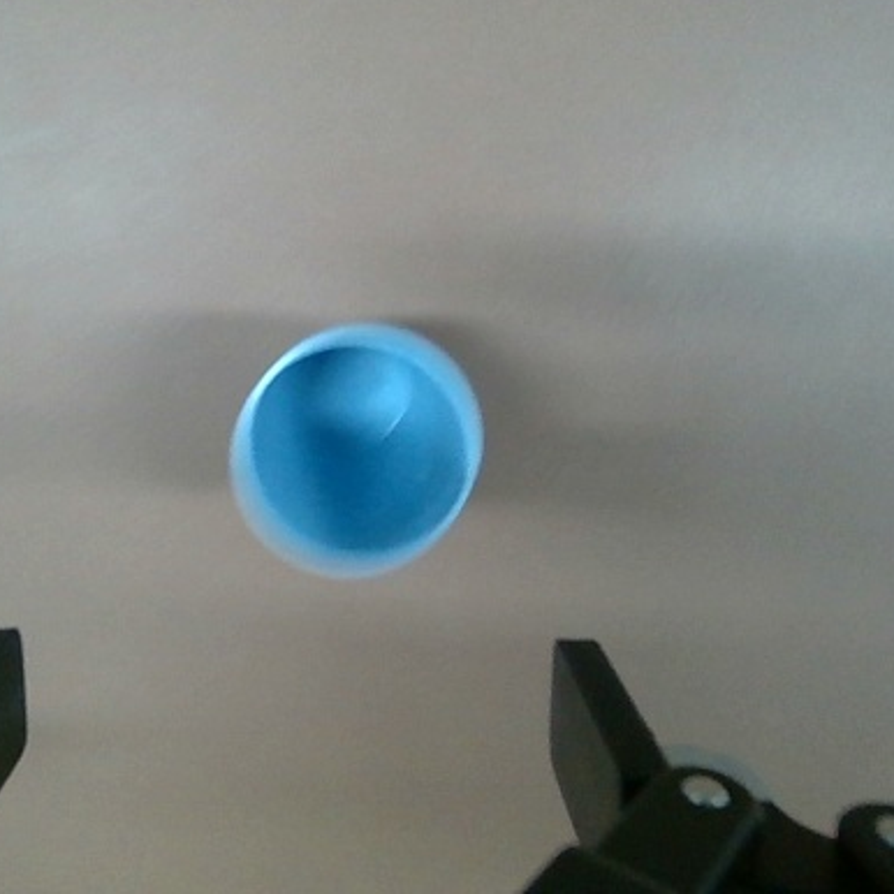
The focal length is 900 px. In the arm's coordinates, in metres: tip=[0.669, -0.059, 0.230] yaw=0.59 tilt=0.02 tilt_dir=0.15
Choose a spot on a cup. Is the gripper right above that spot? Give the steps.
Cup: at (360, 448)
Where the gripper would land: (314, 441)
Error right in the picture ≈ 0.019 m
Error up in the picture ≈ -0.003 m
Picture right, in the arm's axes = (cos(yaw), sin(yaw)) = (cos(0.59), sin(0.59)) = (0.831, 0.556)
Picture up, in the arm's axes = (-sin(yaw), cos(yaw)) = (-0.556, 0.831)
Move = error right · picture right + error up · picture up = 0.019 · (0.831, 0.556) + (-0.003) · (-0.556, 0.831) = (0.017, 0.008) m
Goal = tip + move = (0.669, -0.059) + (0.017, 0.008) = (0.686, -0.051) m
Distance to move = √(0.017² + 0.008²) = 0.019 m
Lined up (within 0.02 m)? 0.019 < 0.02, so yes
